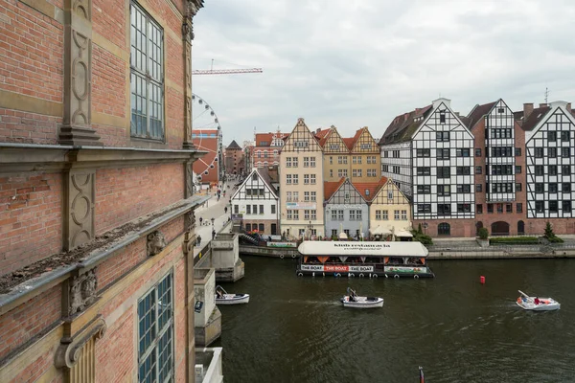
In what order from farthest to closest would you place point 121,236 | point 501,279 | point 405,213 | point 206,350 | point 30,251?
point 405,213 > point 501,279 > point 206,350 > point 121,236 > point 30,251

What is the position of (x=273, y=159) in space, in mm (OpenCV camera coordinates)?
(-2419, -5588, 70188)

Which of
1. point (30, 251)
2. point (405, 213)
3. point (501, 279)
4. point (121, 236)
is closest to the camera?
point (30, 251)

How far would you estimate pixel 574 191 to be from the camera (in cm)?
3812

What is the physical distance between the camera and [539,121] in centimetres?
3862

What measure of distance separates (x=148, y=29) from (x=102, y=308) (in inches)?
145

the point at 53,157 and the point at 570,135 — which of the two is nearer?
the point at 53,157

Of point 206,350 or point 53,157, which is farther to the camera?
point 206,350

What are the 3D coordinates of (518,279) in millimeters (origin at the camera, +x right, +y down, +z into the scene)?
(16483, 6245, 28719)

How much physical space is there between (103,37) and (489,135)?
40.0 meters

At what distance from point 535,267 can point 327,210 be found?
689 inches

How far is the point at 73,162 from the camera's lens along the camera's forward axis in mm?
3195

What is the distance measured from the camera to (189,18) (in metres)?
7.18

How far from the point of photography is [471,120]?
4359cm

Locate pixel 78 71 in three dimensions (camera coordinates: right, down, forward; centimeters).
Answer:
(-180, -103, 346)

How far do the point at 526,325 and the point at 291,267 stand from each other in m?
16.3

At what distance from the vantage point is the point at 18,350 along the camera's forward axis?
2.68 m

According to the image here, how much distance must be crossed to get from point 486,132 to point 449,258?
13.1 metres

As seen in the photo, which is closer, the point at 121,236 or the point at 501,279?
the point at 121,236

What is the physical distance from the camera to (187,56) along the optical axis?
7184 millimetres

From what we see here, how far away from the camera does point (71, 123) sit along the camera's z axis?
129 inches

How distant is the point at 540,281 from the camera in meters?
28.2

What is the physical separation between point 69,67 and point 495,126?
134 feet
